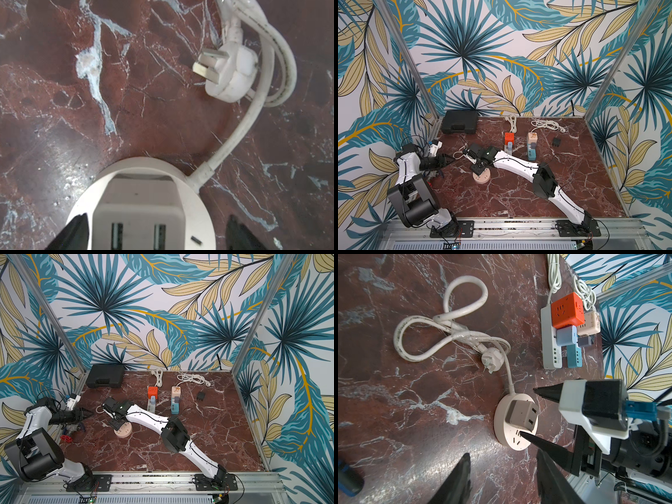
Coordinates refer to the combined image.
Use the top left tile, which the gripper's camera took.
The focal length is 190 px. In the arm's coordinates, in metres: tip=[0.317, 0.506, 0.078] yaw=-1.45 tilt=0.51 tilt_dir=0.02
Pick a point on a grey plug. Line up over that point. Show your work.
Grey plug: pixel (139, 231)
Spot straight below the gripper: (154, 225)
Gap right in the picture ≈ -0.008 m
Gap up in the picture ≈ 0.004 m
Picture right, in the arm's axes = (cos(yaw), sin(yaw)) = (cos(-1.45), sin(-1.45)) = (0.121, -0.993)
Picture up, in the arm's axes = (-sin(yaw), cos(yaw)) = (0.993, 0.121)
Move = gap right × picture right + gap up × picture up = -0.008 × (0.121, -0.993) + 0.004 × (0.993, 0.121) = (0.003, 0.008) m
New position = tip + move = (0.317, 0.506) + (0.003, 0.008) = (0.320, 0.514) m
Length of the move = √(0.003² + 0.008²) = 0.009 m
Lined up to begin with (within 0.02 m)? 0.009 < 0.02, so yes
